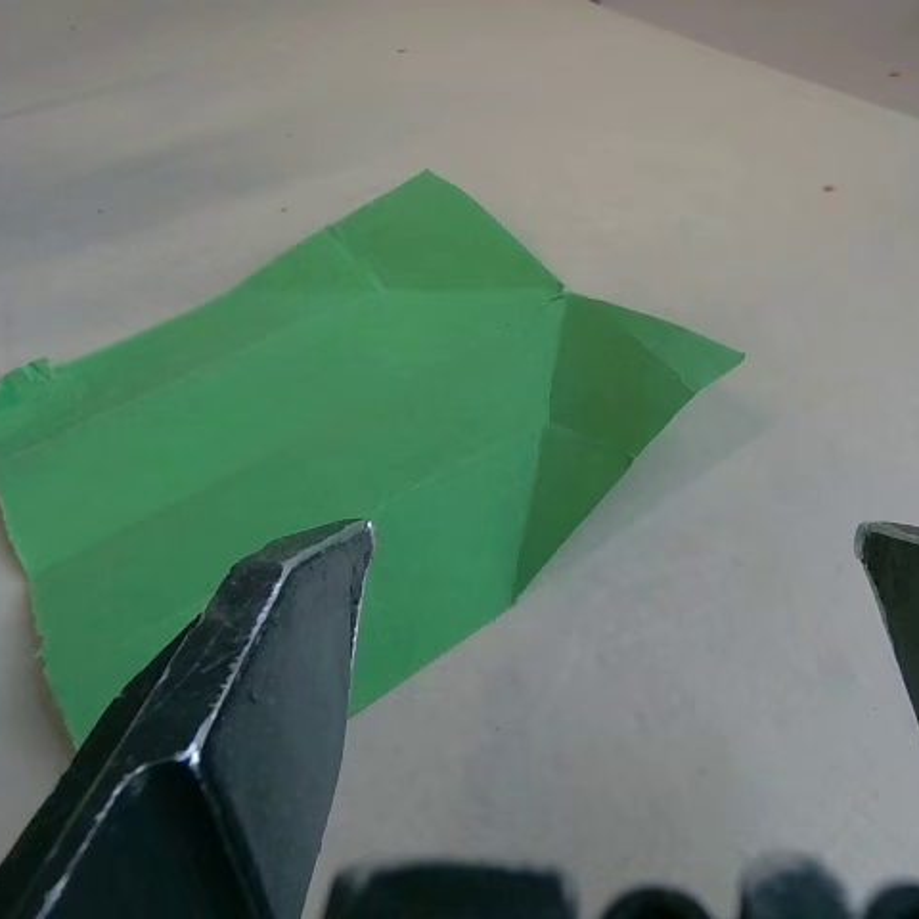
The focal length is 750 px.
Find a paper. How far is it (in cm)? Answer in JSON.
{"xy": [404, 374], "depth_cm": 18.5}
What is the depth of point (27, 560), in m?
0.152
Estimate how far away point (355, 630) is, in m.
0.098
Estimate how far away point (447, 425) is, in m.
0.172
